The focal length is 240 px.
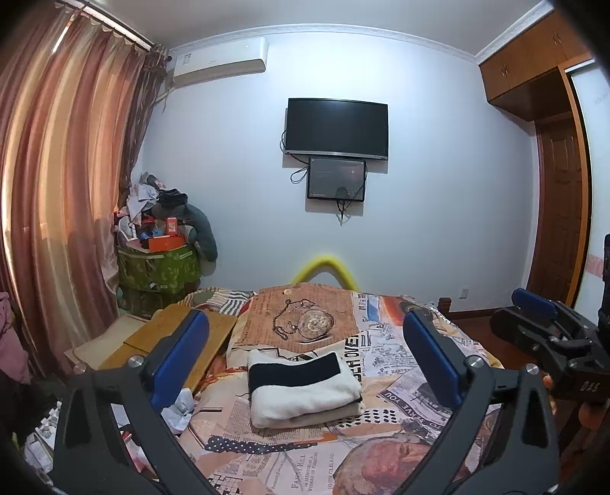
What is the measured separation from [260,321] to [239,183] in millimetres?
1177

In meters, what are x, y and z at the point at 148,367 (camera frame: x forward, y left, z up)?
(0.067, 0.062, -0.048)

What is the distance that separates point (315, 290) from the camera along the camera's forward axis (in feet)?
3.340

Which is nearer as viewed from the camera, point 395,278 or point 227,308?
point 227,308

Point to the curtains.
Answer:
(57, 227)

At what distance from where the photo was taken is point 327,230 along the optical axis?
1.692 meters

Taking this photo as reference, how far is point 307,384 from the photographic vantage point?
0.399 metres

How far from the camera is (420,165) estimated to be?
1563mm

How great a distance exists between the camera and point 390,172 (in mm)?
1587

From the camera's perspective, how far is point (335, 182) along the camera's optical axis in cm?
155.3

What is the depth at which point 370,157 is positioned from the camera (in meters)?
1.511

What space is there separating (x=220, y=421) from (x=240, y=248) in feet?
4.862

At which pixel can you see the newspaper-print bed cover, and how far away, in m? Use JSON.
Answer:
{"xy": [397, 384], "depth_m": 0.448}

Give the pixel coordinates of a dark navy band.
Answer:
[293, 373]

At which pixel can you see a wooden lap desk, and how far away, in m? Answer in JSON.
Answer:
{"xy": [150, 331], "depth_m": 0.680}

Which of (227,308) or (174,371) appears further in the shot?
(227,308)

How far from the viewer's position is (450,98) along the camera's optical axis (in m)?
1.430

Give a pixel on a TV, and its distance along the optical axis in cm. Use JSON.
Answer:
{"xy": [337, 128], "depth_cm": 148.3}

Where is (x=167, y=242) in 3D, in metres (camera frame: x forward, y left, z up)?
(1.358, 0.912, 0.022)

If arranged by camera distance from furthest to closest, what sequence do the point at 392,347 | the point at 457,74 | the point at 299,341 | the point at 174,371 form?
the point at 457,74 > the point at 299,341 > the point at 392,347 > the point at 174,371

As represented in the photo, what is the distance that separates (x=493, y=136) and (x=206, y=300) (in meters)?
2.569

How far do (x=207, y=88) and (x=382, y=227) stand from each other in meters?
1.855

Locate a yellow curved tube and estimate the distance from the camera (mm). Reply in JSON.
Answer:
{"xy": [327, 267], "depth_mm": 1724}
